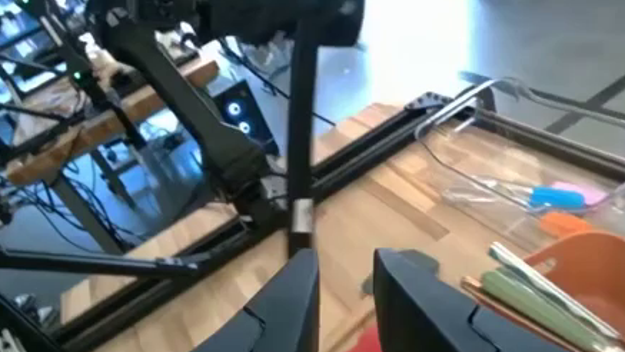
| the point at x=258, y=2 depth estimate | 32 cm |
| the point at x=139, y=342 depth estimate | 64 cm |
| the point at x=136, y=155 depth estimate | 288 cm |
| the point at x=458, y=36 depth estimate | 311 cm |
